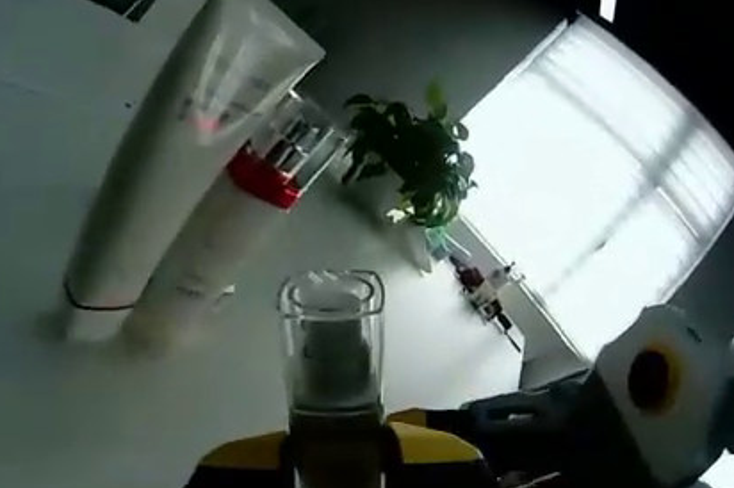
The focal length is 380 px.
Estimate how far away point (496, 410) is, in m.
0.149
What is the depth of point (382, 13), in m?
2.600
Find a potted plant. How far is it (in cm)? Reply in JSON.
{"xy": [417, 148], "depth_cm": 85.8}
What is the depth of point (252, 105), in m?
0.136
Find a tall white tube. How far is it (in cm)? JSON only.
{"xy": [239, 56], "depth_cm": 11.4}
